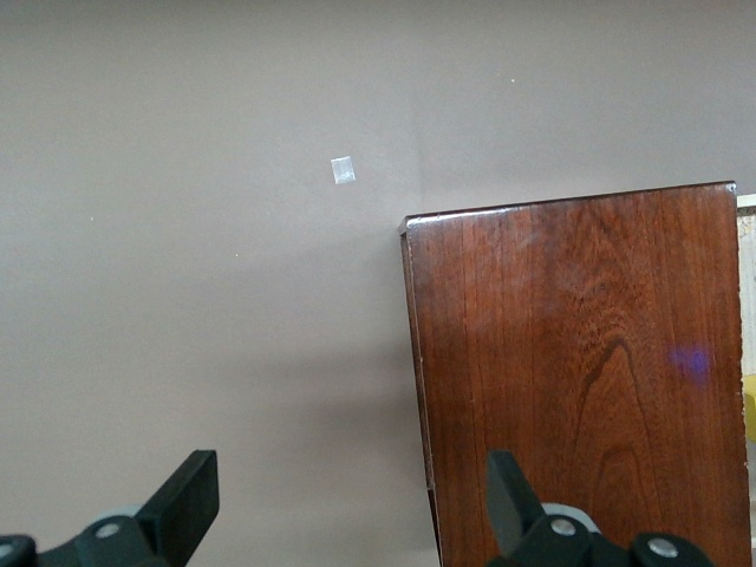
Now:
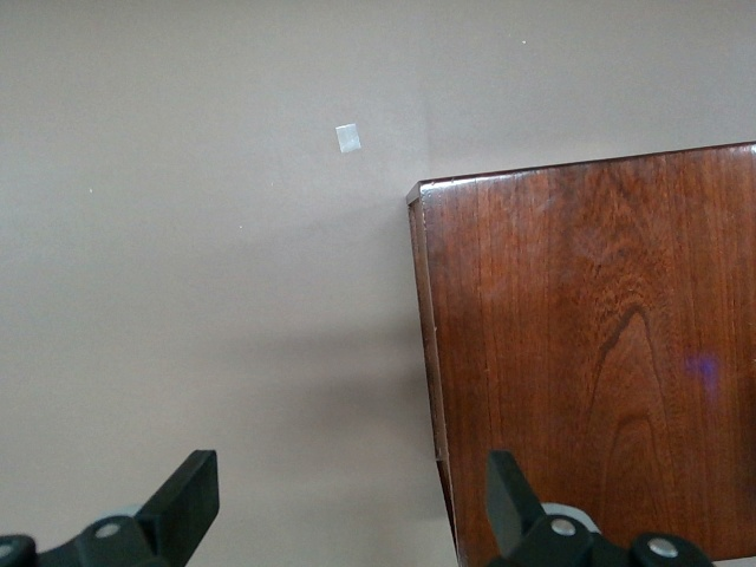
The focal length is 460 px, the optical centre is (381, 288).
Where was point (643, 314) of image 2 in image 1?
[625, 347]
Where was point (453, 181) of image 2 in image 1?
[438, 216]
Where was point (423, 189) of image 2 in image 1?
[410, 224]
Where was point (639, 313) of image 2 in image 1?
[622, 346]
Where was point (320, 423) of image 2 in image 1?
[312, 450]
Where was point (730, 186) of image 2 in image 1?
[707, 223]
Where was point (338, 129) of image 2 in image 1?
[333, 161]
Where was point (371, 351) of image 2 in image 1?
[363, 378]
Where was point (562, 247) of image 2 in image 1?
[545, 281]
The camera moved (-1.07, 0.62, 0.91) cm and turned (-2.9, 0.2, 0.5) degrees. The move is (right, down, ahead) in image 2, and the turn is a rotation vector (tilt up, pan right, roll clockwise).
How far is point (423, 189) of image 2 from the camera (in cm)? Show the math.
In image 1: (410, 224)
Lens distortion: small
With the camera's turn undone = (410, 224) rotated by (2.9, -0.2, -0.5) degrees = (408, 200)
Shift in x = 408 - 423 = -15 px
Pixels from centre = 408 - 381 = 27 px
Depth = (focal length · move right - pixels from centre · move ahead) / shift = (460 · (-1.07) - 27 · 0.91) / (-15) = (-492.2 - 24.57) / (-15) = -516.77 / (-15) = 34.5 cm
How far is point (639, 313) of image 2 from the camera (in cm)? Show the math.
In image 1: (622, 346)
Lens distortion: small
With the camera's turn undone = (622, 346) rotated by (2.9, -0.2, -0.5) degrees = (619, 320)
Shift in x = 619 - 639 = -20 px
Pixels from centre = 619 - 381 = 238 px
Depth = (focal length · move right - pixels from centre · move ahead) / shift = (460 · (-1.07) - 238 · 0.91) / (-20) = (-492.2 - 216.58) / (-20) = -708.78 / (-20) = 35.4 cm
